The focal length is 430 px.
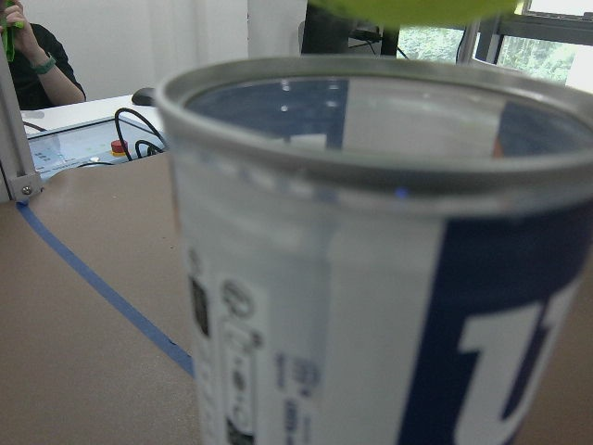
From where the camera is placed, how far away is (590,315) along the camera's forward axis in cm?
35.2

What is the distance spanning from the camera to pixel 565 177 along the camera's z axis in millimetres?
124

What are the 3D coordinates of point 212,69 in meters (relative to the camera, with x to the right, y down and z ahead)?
(-0.032, -0.060, 0.166)

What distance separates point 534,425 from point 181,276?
10.96 inches

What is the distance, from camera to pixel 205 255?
0.11 meters

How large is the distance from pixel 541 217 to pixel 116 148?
764mm

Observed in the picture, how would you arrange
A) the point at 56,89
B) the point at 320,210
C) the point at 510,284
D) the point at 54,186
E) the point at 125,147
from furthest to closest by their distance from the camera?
the point at 56,89, the point at 125,147, the point at 54,186, the point at 510,284, the point at 320,210

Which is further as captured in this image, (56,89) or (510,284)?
(56,89)

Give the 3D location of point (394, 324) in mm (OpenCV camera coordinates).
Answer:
(23, 24, 102)

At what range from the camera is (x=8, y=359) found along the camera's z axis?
285mm

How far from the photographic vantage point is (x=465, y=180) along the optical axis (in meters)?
0.11

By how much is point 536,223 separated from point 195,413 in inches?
8.63

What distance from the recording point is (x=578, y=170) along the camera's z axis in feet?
0.41

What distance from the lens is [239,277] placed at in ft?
0.35

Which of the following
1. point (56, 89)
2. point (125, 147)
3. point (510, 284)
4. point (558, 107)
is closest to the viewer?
point (510, 284)

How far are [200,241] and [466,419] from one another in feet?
0.31

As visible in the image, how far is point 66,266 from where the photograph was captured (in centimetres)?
37.4

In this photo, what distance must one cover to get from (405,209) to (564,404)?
0.846 feet

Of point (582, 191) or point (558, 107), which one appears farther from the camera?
point (558, 107)

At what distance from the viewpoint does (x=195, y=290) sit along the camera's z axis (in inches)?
4.81

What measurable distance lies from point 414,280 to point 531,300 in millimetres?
65

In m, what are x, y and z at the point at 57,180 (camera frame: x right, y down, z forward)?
(-0.281, -0.052, 0.505)

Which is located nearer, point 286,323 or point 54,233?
point 286,323
